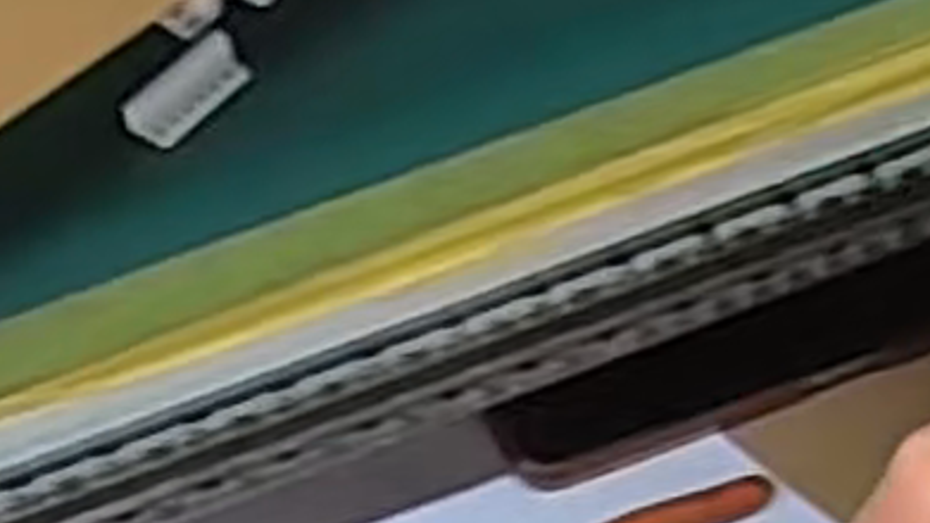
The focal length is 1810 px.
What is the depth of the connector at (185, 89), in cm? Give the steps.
Opposite edges: (131, 137), (235, 47)
True span ≈ 2.9 cm
Span in the image = sqrt((235 - 131)^2 + (137 - 47)^2) = 138 px
Depth = focal length * true span / span in the image = 1810 * 2.9 / 138 = 38.0 cm
